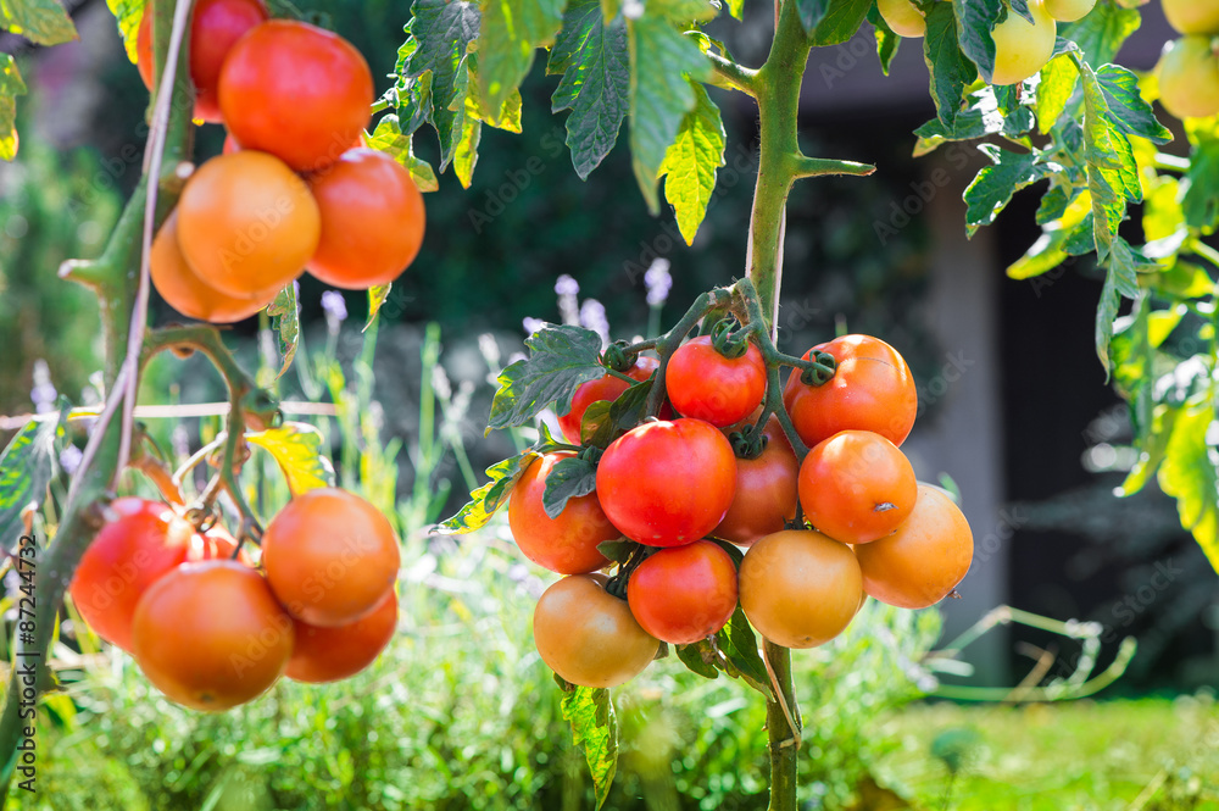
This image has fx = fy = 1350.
- proximity winner the spot at pixel (613, 53) vs the ripe red tomato near (211, 634): the ripe red tomato near (211, 634)
- the orange tomato near (246, 223) distance from viewpoint: 54 centimetres
- depth of the spot at pixel (456, 39): 73 centimetres
- the spot at pixel (311, 59) depth value: 56 centimetres
- distance from the spot at pixel (456, 39) to the orange tomato near (246, 223): 24 centimetres
